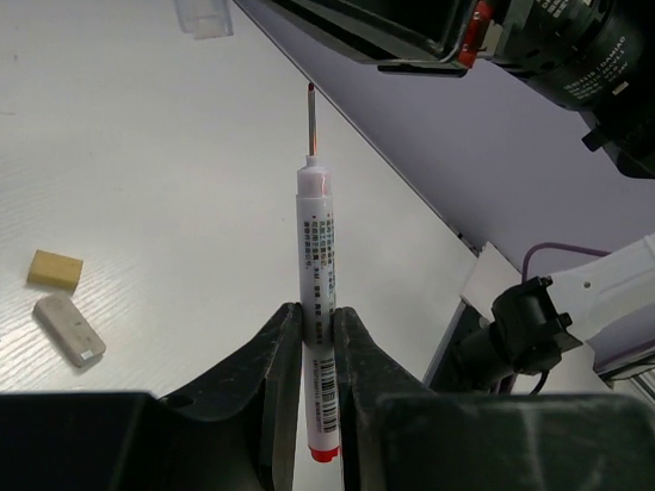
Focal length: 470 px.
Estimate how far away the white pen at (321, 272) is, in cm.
14.8
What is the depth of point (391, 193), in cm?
71.7
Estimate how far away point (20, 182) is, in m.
0.371
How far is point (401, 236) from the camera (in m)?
0.665
